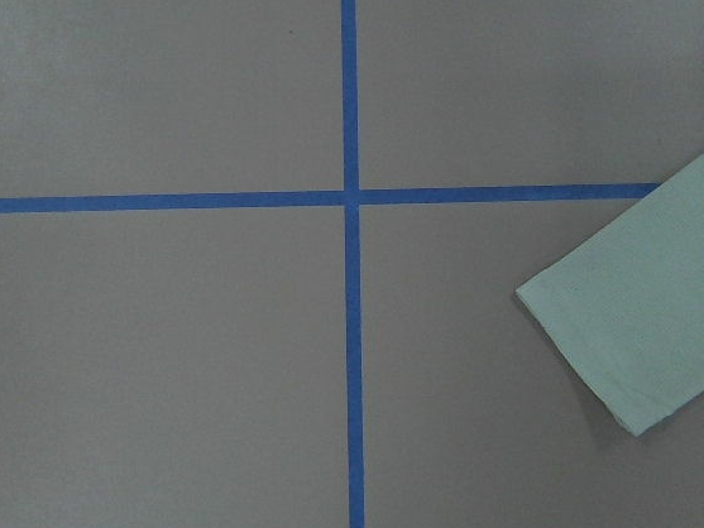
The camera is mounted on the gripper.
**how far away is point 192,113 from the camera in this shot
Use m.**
Depth: 0.396 m.

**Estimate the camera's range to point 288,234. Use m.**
Around 0.391 m.

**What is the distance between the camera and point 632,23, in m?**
It's 0.398 m away.

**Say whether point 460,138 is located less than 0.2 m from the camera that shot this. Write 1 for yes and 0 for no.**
0

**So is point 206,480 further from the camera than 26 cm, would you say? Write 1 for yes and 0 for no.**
1

